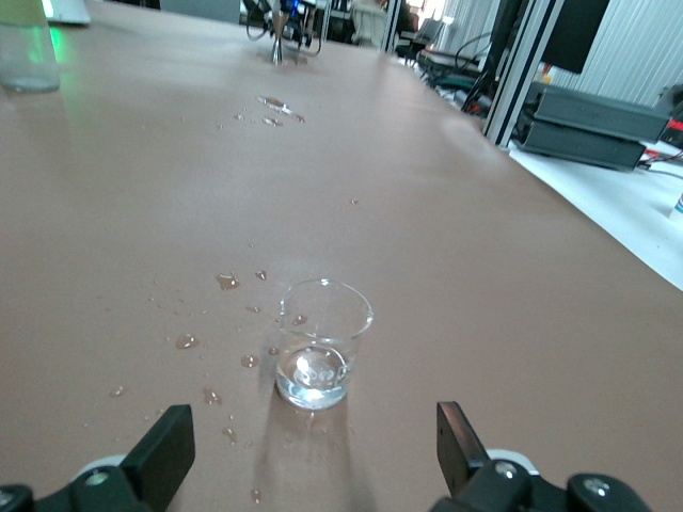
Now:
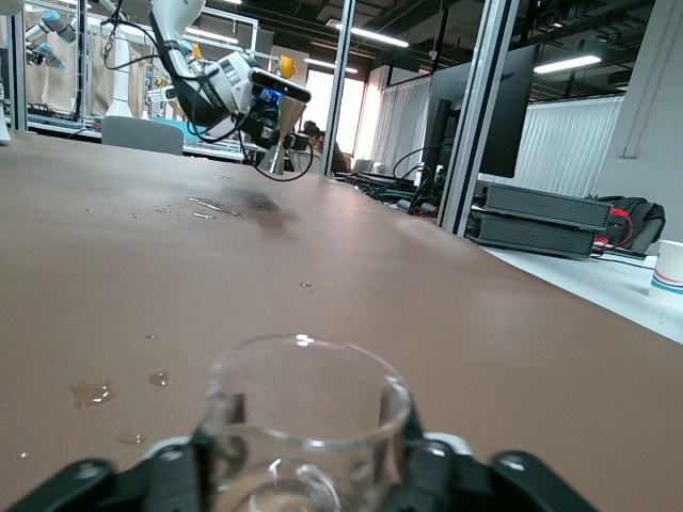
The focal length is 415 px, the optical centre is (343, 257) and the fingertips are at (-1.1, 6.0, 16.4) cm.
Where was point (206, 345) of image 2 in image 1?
[286, 253]
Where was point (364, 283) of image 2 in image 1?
[402, 201]
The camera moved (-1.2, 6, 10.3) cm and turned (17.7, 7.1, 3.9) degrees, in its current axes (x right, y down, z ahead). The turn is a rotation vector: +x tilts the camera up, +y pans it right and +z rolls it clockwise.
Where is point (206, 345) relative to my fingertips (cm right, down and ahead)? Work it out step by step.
Same point in image 1: (286, 253)
Lens distortion: small
With the camera's turn undone = (286, 253) rotated by (-17.7, -7.1, -3.9) degrees = (232, 393)
Parallax in y = 393 - 345 = 48 px
Pixels from centre = 393 - 257 = 136 px
Depth = (focal length × move down - pixels from centre × move ahead) / parallax = (415 × 6 - 136 × 10.3) / 48 = (2490 - 1400.8) / 48 = 1089.2 / 48 = 22.7 cm
Right of the camera = (x - centre x) × depth / focal length = (206 - 343) × 22.7 / 415 = -7.5 cm
Down from the camera = (y - centre y) × depth / focal length = (345 - 257) × 22.7 / 415 = 4.8 cm
From the fingertips = (right, down, depth) - fingertips = (-7.5, 4.8, 22.7) - (-1.1, 6.0, 16.4) = (-6.4, -1.2, 6.3) cm
Between the fingers? no
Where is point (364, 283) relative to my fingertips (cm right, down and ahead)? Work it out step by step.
Same point in image 1: (402, 201)
Lens distortion: small
With the camera's turn undone = (402, 201) rotated by (-17.7, -7.1, -3.9) degrees = (350, 328)
Parallax in y = 328 - 283 = 45 px
Pixels from centre = 328 - 257 = 71 px
Depth = (focal length × move down - pixels from centre × move ahead) / parallax = (415 × 6 - 71 × 10.3) / 45 = (2490 - 731.3) / 45 = 1758.7 / 45 = 39.1 cm
Right of the camera = (x - centre x) × depth / focal length = (364 - 343) × 39.1 / 415 = 2.0 cm
Down from the camera = (y - centre y) × depth / focal length = (283 - 257) × 39.1 / 415 = 2.4 cm
From the fingertips = (right, down, depth) - fingertips = (2.0, 2.4, 39.1) - (-1.1, 6.0, 16.4) = (3.1, -3.6, 22.7) cm
Between the fingers? no
